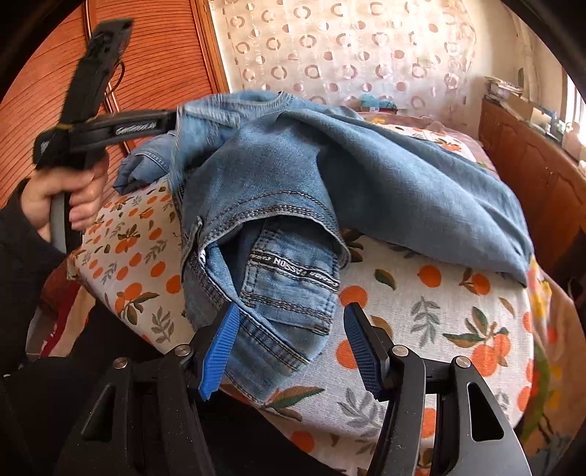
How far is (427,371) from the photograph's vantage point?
0.07 metres

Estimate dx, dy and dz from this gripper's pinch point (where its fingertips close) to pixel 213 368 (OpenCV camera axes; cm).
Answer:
(-3.0, 0.7, -5.3)

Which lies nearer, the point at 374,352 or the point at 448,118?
the point at 374,352

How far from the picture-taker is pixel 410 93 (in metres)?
1.39

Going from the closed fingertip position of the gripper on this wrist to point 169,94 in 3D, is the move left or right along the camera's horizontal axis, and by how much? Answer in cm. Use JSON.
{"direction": "left", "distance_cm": 60.1}

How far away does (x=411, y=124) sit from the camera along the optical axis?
1044 millimetres

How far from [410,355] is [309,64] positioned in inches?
87.31

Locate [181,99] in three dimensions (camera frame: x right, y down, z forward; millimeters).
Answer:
(-569, -808, 900)

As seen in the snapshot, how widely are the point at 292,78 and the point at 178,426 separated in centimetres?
229.9

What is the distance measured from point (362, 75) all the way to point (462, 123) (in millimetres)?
978

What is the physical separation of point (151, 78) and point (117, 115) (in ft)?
3.22

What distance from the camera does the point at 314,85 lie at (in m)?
1.65

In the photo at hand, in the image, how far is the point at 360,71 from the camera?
142.6 cm

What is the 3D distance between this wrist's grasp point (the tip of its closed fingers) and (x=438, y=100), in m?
2.18

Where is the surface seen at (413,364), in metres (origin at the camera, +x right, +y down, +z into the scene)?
(0.045, 0.041, 0.068)

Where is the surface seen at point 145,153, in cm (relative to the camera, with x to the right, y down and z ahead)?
(-30.0, -20.7, 37.3)

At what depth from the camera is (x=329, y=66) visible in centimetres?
146.5

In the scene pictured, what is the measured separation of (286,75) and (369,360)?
2.29 meters

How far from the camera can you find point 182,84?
866mm

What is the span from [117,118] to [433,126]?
1.47m

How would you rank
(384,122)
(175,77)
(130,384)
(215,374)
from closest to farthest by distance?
(130,384)
(215,374)
(175,77)
(384,122)

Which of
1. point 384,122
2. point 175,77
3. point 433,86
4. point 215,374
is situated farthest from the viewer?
point 433,86

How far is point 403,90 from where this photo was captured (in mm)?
1408

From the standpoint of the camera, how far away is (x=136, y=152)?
1.228 feet

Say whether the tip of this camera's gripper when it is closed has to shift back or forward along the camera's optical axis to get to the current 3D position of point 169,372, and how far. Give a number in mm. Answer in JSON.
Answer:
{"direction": "back", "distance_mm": 65}

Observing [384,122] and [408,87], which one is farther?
[408,87]

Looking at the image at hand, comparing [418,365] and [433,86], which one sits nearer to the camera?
[418,365]
